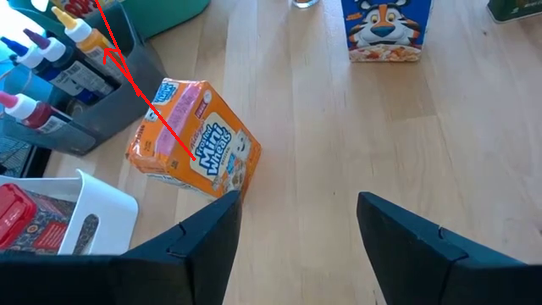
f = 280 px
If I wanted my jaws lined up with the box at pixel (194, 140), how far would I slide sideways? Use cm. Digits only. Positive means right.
-7.0
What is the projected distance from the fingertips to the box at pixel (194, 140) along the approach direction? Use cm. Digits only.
10.2
